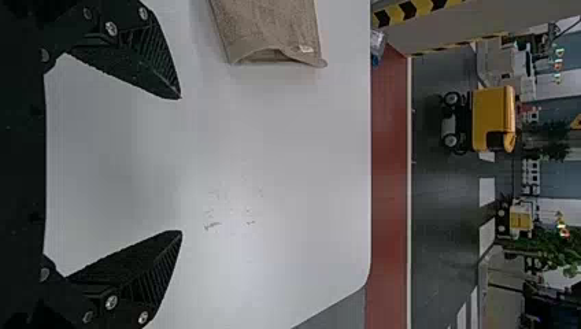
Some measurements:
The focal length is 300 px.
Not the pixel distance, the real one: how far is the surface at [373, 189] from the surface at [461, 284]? Best guess: 3.200 m.
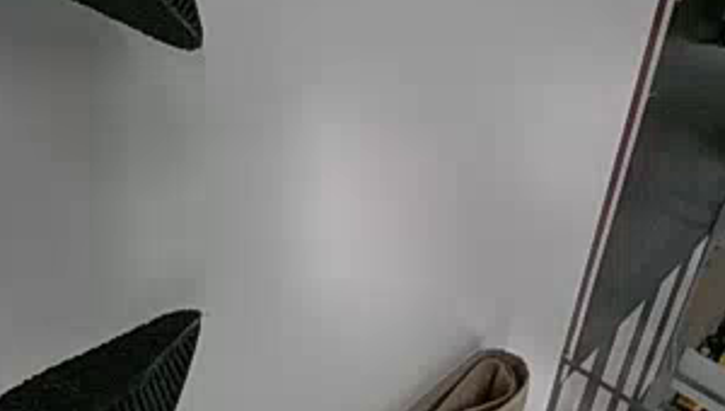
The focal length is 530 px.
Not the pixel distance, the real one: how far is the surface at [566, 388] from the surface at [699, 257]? Best guess: 2.969 m.
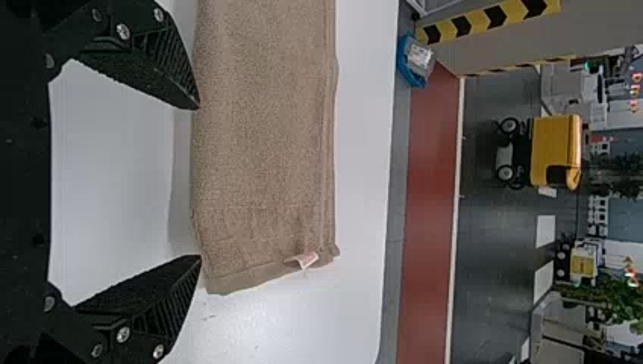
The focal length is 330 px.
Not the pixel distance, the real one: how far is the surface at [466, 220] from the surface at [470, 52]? Best guess: 1.503 m.
